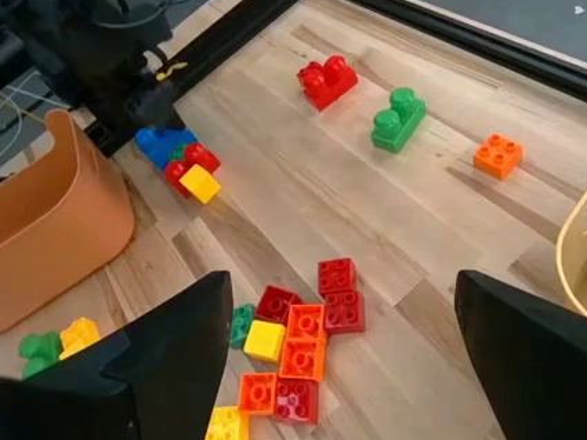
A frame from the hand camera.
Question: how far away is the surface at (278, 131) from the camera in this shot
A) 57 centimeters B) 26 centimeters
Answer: A)

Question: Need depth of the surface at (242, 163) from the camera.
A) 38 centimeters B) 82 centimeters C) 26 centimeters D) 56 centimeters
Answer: D)

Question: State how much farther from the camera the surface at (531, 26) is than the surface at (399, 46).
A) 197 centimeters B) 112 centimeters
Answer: B)

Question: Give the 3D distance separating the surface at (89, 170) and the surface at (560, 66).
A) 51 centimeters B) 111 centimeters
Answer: A)

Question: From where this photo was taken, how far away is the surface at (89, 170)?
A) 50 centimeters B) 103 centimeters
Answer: A)

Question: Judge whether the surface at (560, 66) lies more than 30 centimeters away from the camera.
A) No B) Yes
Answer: B)

